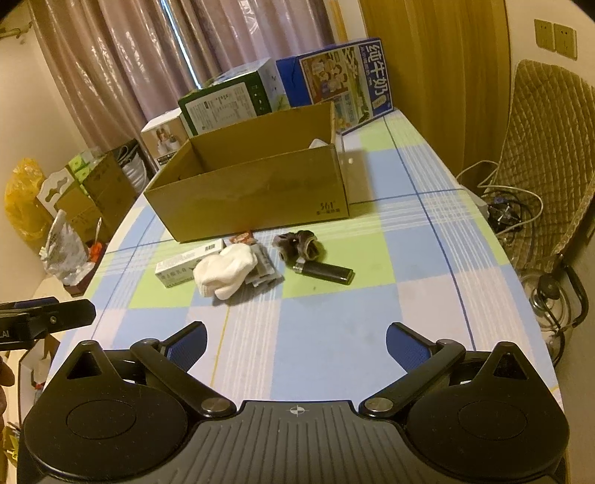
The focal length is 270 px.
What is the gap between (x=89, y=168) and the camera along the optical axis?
1.23 metres

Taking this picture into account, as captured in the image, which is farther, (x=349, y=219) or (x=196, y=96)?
(x=196, y=96)

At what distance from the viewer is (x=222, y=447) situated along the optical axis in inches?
1.69

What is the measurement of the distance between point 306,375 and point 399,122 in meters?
0.66

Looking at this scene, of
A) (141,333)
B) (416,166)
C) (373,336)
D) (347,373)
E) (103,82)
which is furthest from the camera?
(103,82)

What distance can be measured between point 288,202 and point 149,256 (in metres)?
0.32

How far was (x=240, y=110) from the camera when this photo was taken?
554mm

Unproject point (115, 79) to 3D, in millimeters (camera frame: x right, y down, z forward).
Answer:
(-1143, -1120, 1205)

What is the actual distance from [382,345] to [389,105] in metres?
0.68

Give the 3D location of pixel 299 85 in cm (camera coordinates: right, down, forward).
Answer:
(0.6, -38.3, 54.1)

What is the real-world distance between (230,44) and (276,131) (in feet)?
3.88

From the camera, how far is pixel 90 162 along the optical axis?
3.989 feet

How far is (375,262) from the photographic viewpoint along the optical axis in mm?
366

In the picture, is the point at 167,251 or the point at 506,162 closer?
the point at 167,251

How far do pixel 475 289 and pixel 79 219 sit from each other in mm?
1577

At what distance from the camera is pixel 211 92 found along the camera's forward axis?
519 millimetres

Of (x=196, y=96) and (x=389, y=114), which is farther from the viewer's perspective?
(x=389, y=114)

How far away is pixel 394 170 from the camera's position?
498 millimetres

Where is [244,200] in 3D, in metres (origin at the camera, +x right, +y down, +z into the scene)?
(-0.082, -0.090, 0.429)

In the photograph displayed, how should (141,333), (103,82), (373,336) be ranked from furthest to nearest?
(103,82) → (141,333) → (373,336)

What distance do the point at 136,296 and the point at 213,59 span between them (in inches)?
56.89

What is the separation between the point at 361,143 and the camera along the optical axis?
1.977ft

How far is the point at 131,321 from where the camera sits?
1.342ft
